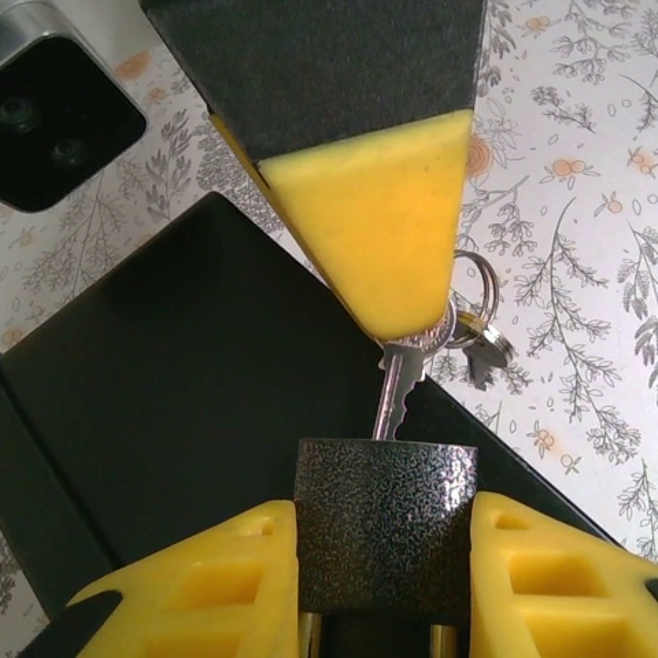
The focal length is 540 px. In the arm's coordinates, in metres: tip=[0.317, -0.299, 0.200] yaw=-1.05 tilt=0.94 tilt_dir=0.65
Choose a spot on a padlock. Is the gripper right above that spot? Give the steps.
Padlock: pixel (385, 532)
Spot straight below the gripper: (382, 525)
Error right in the image ≈ 0.002 m
Error up in the image ≈ -0.002 m
Image right, in the arm's axes = (cos(yaw), sin(yaw)) = (cos(-1.05), sin(-1.05)) = (0.498, -0.867)
Image up, in the arm's axes = (-sin(yaw), cos(yaw)) = (0.867, 0.498)
Move = error right · image right + error up · image up = 0.002 · (0.498, -0.867) + (-0.002) · (0.867, 0.498) = (-0.001, -0.003) m
New position = tip + move = (0.317, -0.299) + (-0.001, -0.003) = (0.316, -0.302) m
Distance to move = √((-0.001)² + (-0.003)²) = 0.003 m
Lined up (within 0.02 m)? 0.003 < 0.02, so yes
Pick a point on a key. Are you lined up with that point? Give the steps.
Key: pixel (399, 391)
Spot straight below the gripper: (382, 525)
Error right in the image ≈ 0.003 m
Error up in the image ≈ 0.026 m
Image right, in the arm's axes = (cos(yaw), sin(yaw)) = (cos(-1.05), sin(-1.05)) = (0.498, -0.867)
Image up, in the arm's axes = (-sin(yaw), cos(yaw)) = (0.867, 0.498)
Move = error right · image right + error up · image up = 0.003 · (0.498, -0.867) + 0.026 · (0.867, 0.498) = (0.024, 0.010) m
New position = tip + move = (0.317, -0.299) + (0.024, 0.010) = (0.341, -0.289) m
Distance to move = √(0.024² + 0.010²) = 0.026 m
Lined up (within 0.02 m)? 0.026 ≥ 0.02, so no
